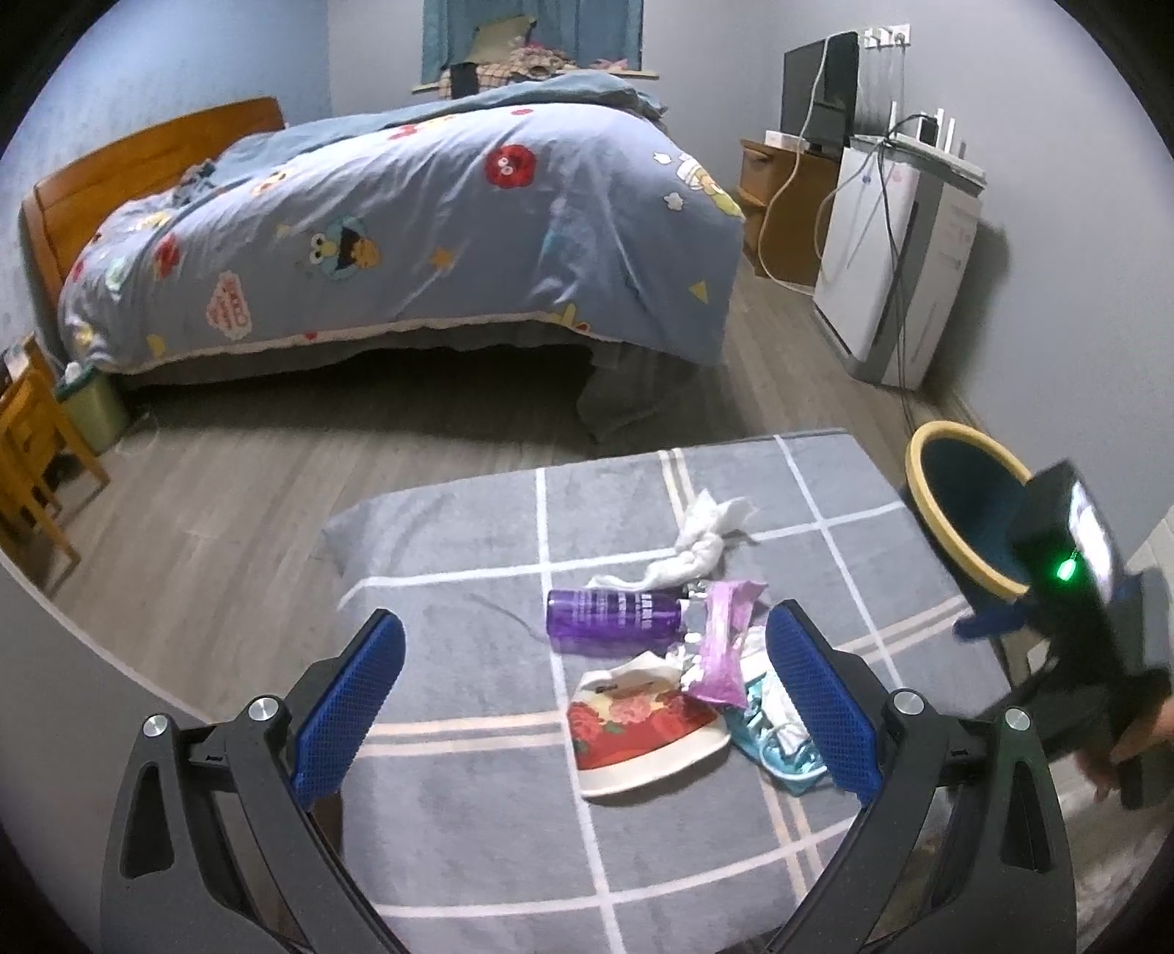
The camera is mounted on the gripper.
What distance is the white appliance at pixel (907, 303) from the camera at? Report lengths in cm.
About 79.4 centimetres.
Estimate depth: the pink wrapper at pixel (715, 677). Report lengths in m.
About 0.239 metres.
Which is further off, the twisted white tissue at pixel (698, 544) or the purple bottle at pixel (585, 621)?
The twisted white tissue.
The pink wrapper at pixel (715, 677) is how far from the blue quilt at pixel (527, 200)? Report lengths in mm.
About 629 millimetres.
